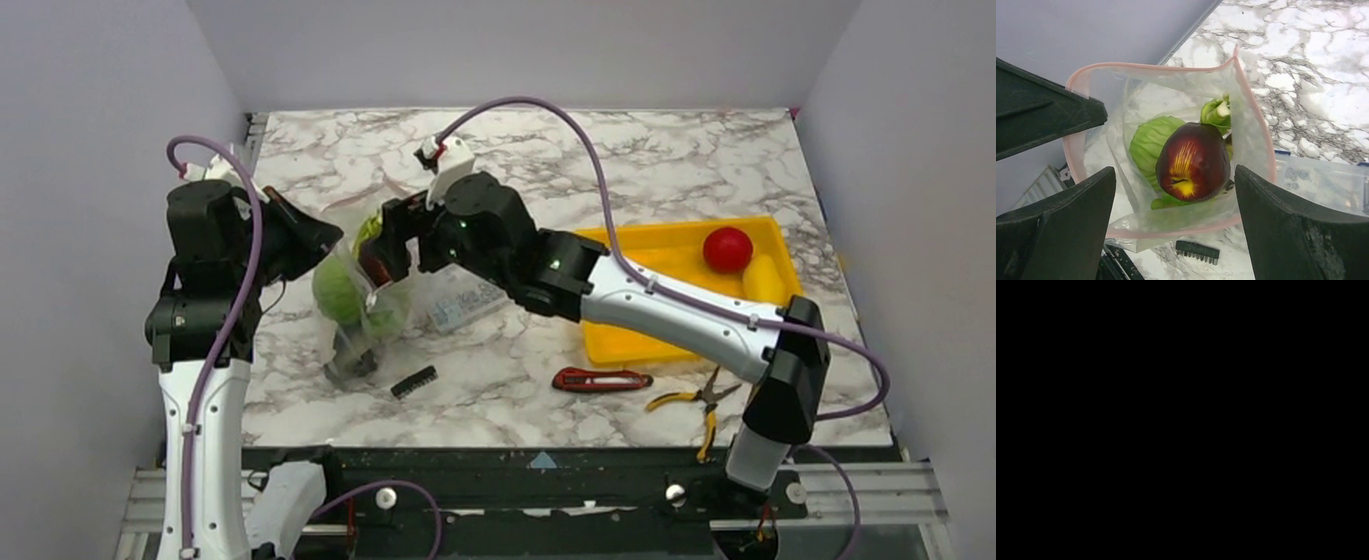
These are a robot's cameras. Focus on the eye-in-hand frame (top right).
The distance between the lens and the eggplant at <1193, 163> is 197mm.
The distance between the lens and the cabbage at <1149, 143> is 272mm.
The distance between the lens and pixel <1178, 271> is 392mm.
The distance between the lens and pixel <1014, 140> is 138mm.
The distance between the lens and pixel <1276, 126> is 427mm.
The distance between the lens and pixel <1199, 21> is 599mm.
